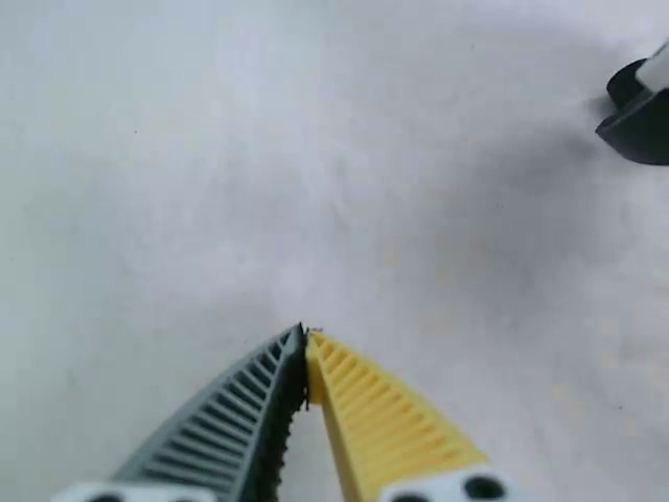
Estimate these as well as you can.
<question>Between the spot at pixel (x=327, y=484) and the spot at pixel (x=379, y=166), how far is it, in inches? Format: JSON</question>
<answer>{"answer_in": 4.6}</answer>
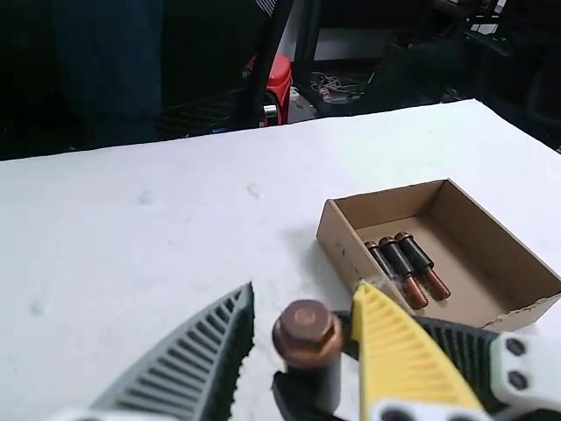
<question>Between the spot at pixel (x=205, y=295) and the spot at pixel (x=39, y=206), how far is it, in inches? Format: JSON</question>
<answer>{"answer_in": 7.8}</answer>
